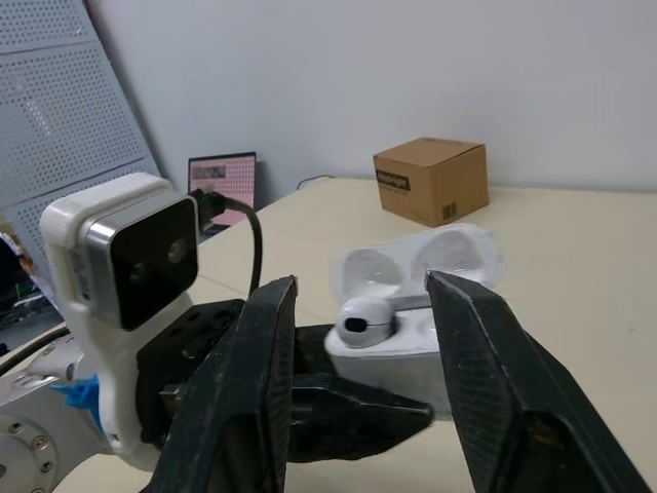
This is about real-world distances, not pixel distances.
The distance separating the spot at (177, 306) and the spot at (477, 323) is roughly 145 mm.
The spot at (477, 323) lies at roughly 72 mm from the camera.
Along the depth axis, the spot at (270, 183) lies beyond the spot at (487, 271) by 899 mm.
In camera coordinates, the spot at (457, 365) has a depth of 80 mm.
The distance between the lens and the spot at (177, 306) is 180 mm.
